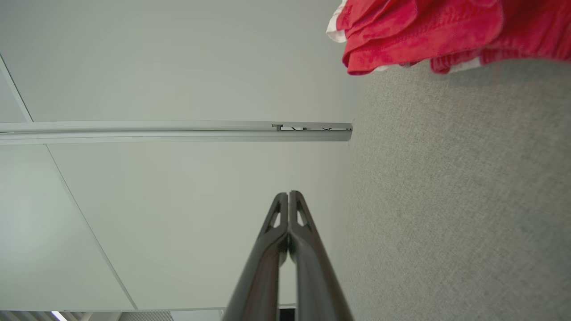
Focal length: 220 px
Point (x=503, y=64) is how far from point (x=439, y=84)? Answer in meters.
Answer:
0.056 metres
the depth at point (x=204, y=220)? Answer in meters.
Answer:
0.873 metres
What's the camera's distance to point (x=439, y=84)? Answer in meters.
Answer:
0.177 metres
